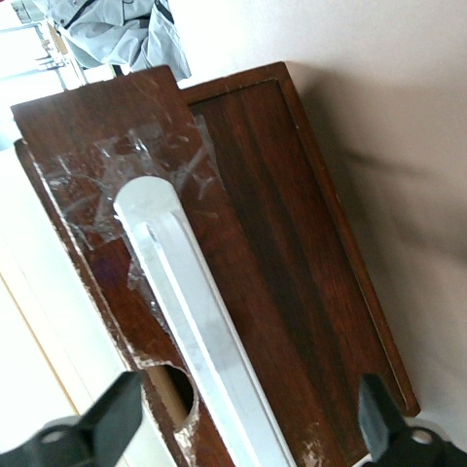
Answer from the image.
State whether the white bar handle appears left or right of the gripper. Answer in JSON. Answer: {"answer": "left"}
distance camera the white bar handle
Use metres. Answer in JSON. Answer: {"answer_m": 0.210}
